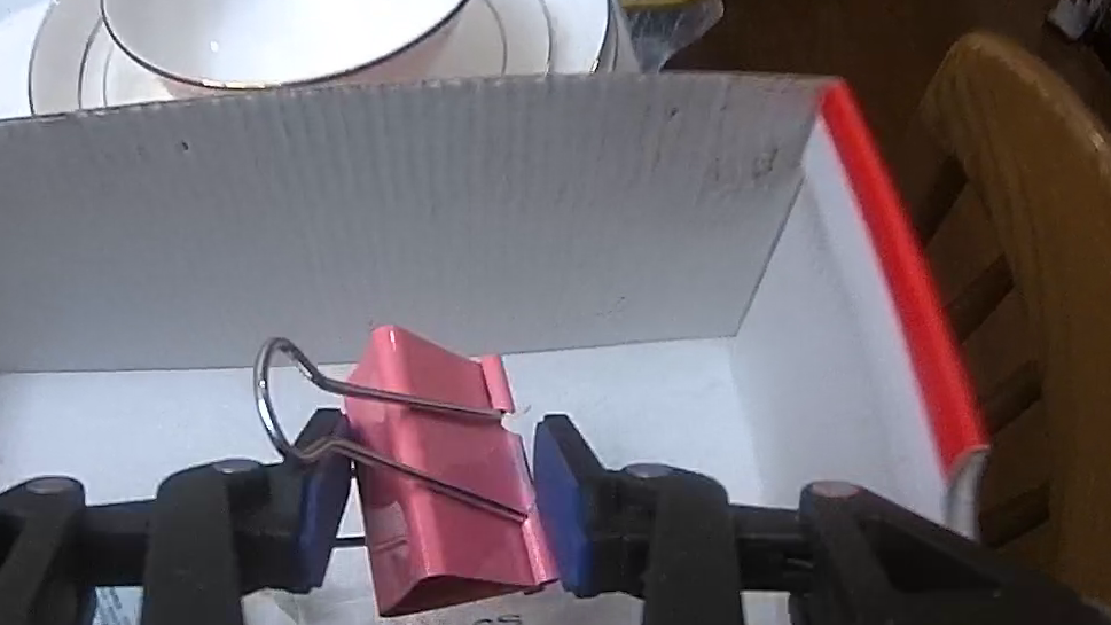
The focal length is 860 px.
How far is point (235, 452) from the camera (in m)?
0.24
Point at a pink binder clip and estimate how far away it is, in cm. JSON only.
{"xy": [448, 491], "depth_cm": 13.3}
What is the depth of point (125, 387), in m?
0.25
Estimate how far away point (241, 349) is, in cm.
24.7
